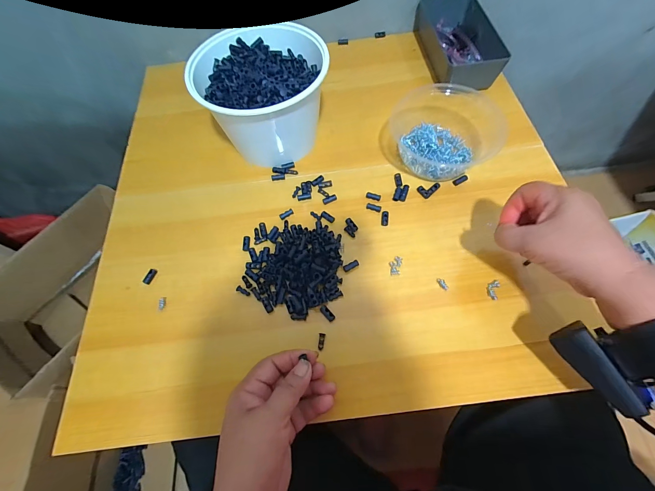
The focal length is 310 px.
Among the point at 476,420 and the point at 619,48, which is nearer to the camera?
the point at 476,420

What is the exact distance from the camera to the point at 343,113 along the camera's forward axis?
472mm

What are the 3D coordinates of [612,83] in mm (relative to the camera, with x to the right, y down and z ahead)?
(655, -373, 718)

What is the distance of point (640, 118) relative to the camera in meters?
0.808

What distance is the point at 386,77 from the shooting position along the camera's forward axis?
523 mm

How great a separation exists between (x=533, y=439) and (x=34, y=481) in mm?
729

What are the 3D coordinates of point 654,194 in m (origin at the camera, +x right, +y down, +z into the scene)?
(0.892, -0.138, 0.852)

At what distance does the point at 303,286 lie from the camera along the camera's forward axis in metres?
0.347

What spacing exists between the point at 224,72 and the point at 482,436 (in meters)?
0.548

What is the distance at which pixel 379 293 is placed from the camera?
351 millimetres

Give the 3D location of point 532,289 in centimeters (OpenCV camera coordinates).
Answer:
(22.6, 4.9, 34.5)

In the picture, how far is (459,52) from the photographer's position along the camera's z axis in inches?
20.07

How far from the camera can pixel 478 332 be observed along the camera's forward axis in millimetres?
326

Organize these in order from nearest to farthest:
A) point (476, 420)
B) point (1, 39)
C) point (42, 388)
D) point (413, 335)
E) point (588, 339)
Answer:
point (588, 339) → point (413, 335) → point (476, 420) → point (1, 39) → point (42, 388)

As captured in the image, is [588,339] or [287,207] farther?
[287,207]

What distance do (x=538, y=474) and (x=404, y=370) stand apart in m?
0.177

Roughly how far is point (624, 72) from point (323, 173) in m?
0.769

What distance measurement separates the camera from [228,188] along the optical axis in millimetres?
423

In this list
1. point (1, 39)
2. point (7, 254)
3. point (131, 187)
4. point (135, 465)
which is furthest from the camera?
point (7, 254)

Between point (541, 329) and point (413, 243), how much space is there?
155 millimetres

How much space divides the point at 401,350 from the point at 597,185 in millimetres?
970

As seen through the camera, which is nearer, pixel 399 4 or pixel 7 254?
pixel 399 4

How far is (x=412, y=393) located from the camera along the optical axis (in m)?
0.311
